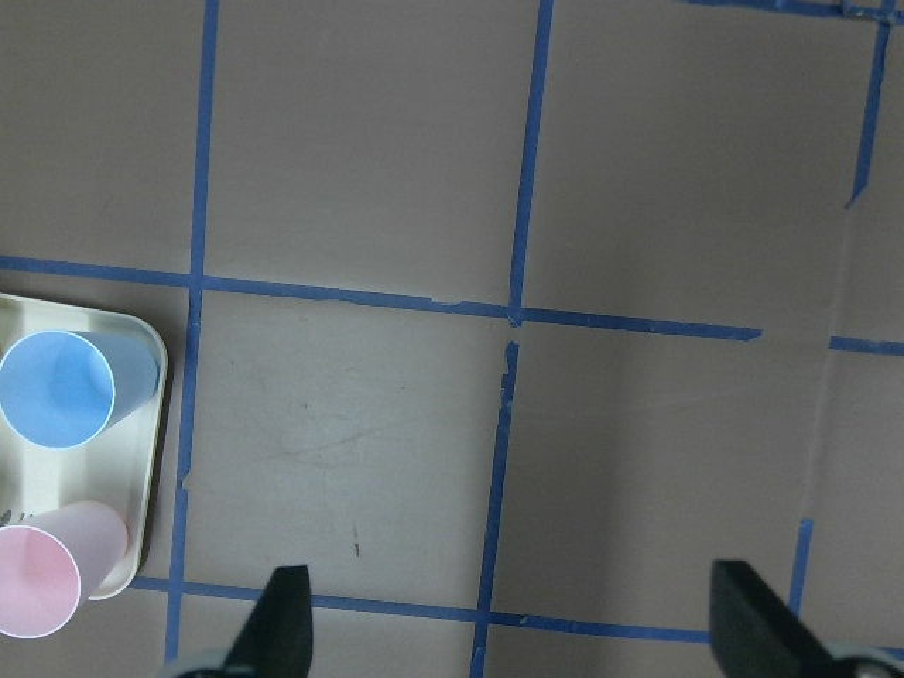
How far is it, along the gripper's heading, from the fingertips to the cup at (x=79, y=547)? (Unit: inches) 10.5 in from the fingertips.
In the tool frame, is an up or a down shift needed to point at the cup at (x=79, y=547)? Go down.
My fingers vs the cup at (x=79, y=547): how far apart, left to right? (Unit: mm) Roughly 268 mm left.
